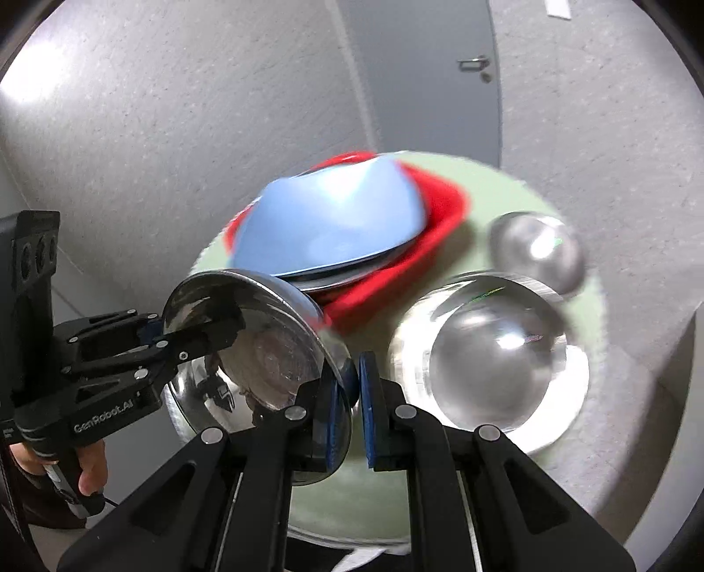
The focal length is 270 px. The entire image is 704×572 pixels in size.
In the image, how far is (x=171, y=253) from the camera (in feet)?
4.03

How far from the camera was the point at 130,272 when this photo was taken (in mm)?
1108

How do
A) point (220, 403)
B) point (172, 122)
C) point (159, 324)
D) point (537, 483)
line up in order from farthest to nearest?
1. point (172, 122)
2. point (220, 403)
3. point (159, 324)
4. point (537, 483)

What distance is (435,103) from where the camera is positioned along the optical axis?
105.4cm

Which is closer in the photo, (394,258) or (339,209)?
(394,258)

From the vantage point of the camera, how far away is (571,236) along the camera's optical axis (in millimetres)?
237

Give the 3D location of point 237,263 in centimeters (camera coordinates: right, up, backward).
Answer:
(-10.0, 2.5, -22.9)

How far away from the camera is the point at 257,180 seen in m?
1.33

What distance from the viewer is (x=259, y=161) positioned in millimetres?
1270

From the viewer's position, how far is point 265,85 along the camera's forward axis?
3.348 feet

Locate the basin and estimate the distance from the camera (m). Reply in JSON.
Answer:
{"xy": [440, 207], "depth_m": 0.257}

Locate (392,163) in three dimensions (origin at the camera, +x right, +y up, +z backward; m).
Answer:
(0.050, 0.143, -0.281)

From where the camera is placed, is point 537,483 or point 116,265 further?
point 116,265

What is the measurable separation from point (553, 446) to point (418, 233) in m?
0.21

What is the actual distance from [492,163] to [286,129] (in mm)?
1064

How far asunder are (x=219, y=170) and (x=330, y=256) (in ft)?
4.00

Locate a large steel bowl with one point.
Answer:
(489,361)

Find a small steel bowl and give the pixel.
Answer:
(537, 251)

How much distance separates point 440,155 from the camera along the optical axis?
428 millimetres
